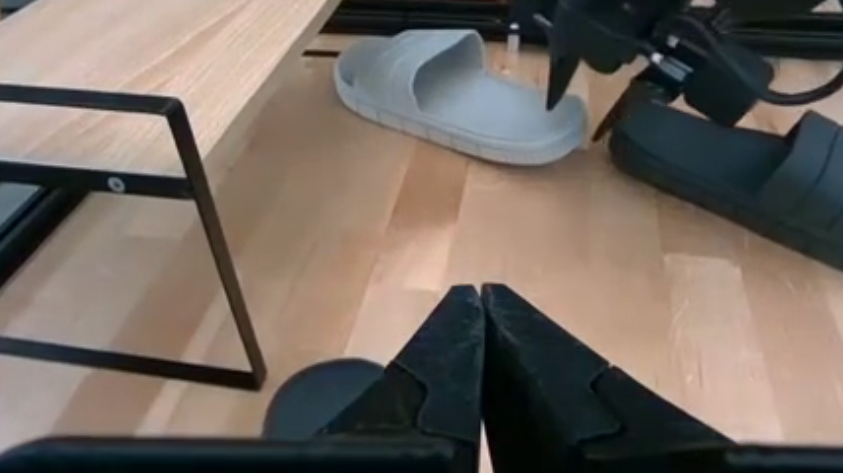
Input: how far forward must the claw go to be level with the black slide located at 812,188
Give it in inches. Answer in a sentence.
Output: The remaining forward travel before the fingers are even with the black slide located at 812,188 is 11.1 inches.
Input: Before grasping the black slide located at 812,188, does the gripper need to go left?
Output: no
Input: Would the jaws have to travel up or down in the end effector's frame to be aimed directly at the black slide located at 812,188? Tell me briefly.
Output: It's down.
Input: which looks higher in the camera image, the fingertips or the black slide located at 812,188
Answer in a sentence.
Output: The black slide located at 812,188 is higher in the camera image.
